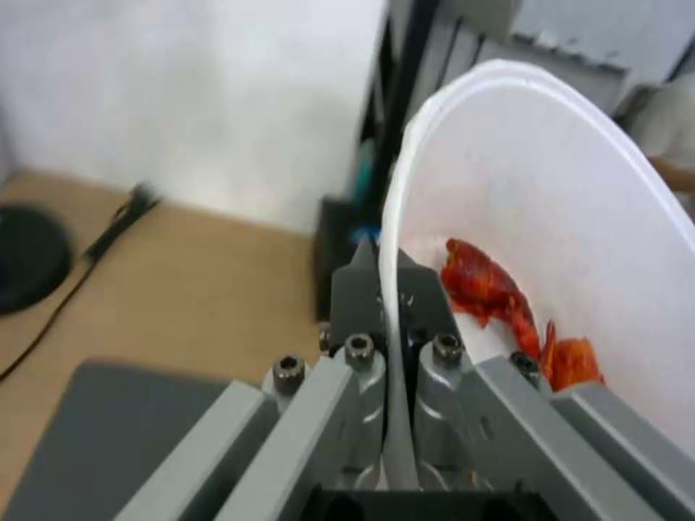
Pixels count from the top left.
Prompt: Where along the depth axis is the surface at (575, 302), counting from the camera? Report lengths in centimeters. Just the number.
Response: 21.8

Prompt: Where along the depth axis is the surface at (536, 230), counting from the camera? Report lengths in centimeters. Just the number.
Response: 22.1

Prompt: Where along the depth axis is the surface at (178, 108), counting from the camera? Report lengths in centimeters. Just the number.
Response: 53.6

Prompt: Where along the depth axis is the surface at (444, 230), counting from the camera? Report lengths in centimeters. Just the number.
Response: 21.5

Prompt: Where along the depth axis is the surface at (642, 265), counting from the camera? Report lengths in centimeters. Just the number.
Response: 19.9

